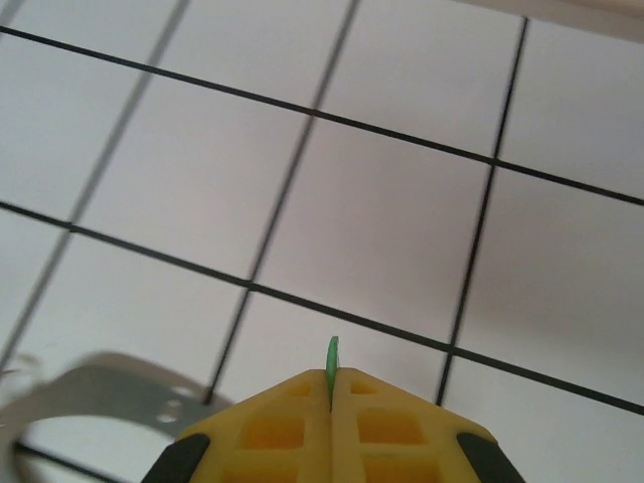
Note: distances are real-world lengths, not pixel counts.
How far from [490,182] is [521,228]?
2.8cm

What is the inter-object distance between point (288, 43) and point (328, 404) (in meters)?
0.215

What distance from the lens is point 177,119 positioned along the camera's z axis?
218 mm

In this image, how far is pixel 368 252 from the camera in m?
0.196

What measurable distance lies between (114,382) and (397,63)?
0.221 metres

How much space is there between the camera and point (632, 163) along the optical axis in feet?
0.675

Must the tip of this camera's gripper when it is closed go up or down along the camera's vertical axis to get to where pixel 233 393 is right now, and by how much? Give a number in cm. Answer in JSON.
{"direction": "down", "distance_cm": 3.3}

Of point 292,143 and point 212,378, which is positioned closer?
point 212,378

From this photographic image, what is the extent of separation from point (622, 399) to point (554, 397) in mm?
30

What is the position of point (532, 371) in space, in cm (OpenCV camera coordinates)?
(9.6, 5.8, 18.0)

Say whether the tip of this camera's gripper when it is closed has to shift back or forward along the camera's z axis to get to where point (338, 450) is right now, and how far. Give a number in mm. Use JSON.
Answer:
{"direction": "back", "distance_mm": 34}

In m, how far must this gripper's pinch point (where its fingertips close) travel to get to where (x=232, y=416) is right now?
0.030

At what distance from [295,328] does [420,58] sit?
165 mm

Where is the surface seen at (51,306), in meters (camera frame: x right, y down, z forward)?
(-0.132, 0.030, 0.193)

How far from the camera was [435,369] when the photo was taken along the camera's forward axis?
0.181 metres

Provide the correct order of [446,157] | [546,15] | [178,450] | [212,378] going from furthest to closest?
[546,15], [446,157], [212,378], [178,450]

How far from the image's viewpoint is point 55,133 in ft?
0.714

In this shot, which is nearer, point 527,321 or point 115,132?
point 527,321

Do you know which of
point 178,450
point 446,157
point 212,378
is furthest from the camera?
point 446,157

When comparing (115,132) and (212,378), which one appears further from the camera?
(115,132)

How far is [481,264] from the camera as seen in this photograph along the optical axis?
194mm

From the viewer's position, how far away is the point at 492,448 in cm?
5.9

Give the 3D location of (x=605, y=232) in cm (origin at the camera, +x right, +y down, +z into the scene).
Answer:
(14.1, -0.6, 19.6)

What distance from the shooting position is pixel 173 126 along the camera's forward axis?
21.7cm

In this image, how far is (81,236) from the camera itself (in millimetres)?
202

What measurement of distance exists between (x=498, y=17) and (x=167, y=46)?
7.69 inches

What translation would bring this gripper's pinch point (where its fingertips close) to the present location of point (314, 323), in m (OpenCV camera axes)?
(-0.005, 0.002, 0.095)
